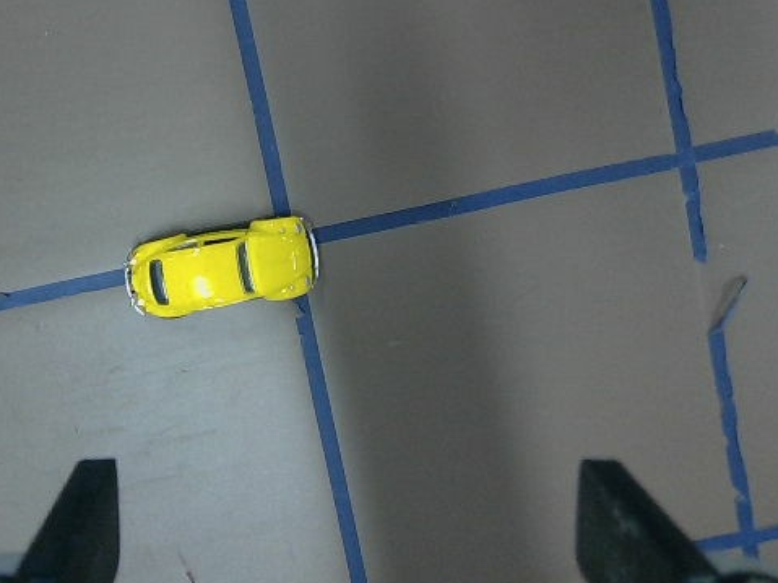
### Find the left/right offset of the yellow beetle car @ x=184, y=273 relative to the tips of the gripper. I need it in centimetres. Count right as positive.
-6.8

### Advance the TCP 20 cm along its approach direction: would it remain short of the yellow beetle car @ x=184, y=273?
yes

